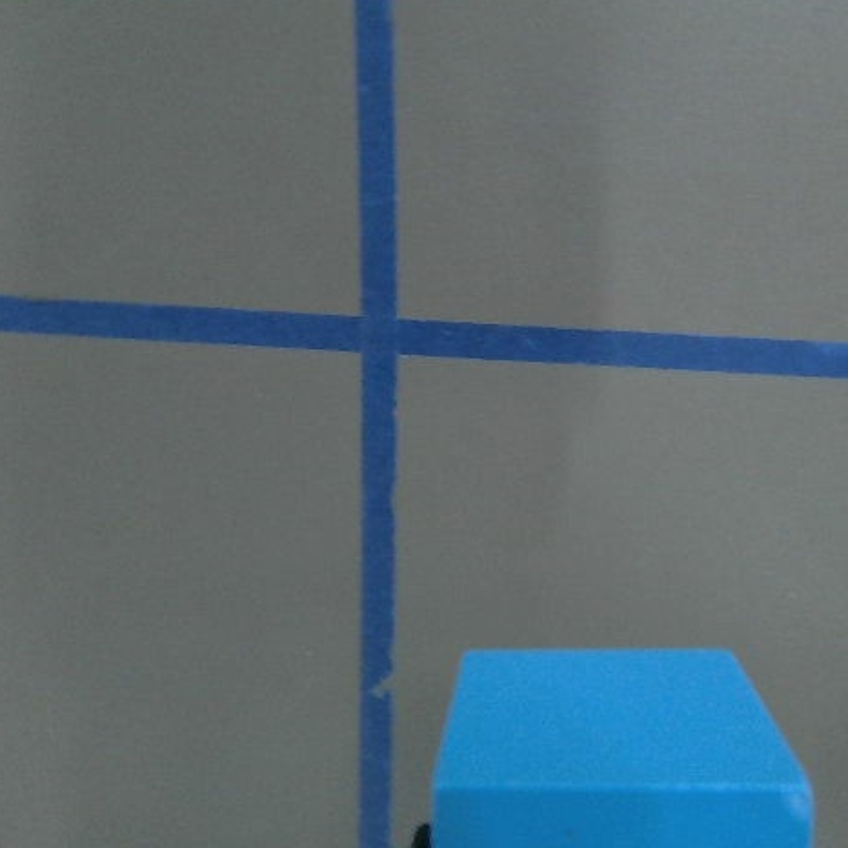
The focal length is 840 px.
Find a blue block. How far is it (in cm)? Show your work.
Location: (574, 748)
Opposite edges: (441, 748), (788, 748)
Apparent size = 788 − 441 = 347 px
Physical size ≈ 5.1 cm
Depth = focal length × physical size ÷ apparent size = 840 × 5.1 ÷ 347 = 12.3 cm
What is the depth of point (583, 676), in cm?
14.6
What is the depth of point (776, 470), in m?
0.239
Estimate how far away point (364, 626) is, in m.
0.248
